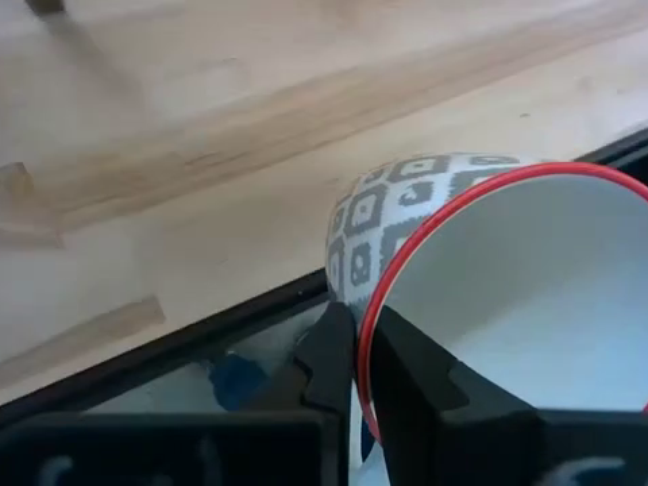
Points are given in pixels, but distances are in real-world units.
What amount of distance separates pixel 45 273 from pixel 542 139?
35.0 centimetres

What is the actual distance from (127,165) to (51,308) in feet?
0.280

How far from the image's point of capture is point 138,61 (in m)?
0.205

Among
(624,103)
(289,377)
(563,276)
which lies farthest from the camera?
(624,103)

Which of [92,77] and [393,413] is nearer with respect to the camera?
[393,413]

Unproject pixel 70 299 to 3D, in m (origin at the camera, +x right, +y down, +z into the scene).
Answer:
(-0.134, 0.030, 0.228)

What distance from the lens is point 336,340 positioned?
82 millimetres

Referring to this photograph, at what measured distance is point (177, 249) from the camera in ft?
0.809

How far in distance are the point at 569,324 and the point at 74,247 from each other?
0.222m

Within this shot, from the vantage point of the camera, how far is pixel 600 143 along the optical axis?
375mm

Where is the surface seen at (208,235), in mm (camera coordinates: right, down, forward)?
(-67, -4, 253)

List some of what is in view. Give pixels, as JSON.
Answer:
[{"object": "white mug", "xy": [517, 270]}]

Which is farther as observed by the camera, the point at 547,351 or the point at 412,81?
the point at 412,81

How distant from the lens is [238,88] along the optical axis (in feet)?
0.760

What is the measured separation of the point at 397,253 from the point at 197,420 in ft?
0.218

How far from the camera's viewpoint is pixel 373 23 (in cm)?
25.4

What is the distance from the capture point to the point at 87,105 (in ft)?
0.660

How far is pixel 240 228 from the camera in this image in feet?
0.856
